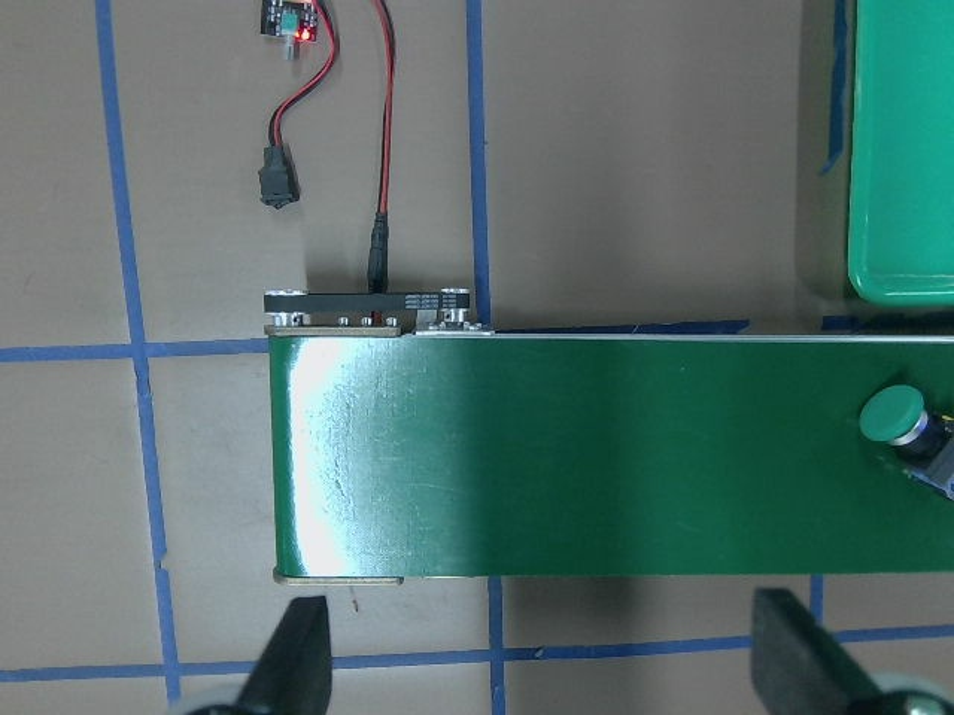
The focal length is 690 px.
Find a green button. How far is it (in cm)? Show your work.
Location: (889, 416)
Opposite edges: (881, 392), (902, 434)
Size in the image = sqrt((902 - 881)**2 + (434 - 392)**2) = 47 px
Actual size ~ 2.8 cm
Depth = focal length * actual size / size in the image = 690 * 2.8 / 47 = 41.1 cm
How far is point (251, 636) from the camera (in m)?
0.51
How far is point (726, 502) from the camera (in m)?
0.43
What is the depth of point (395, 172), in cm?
46.7
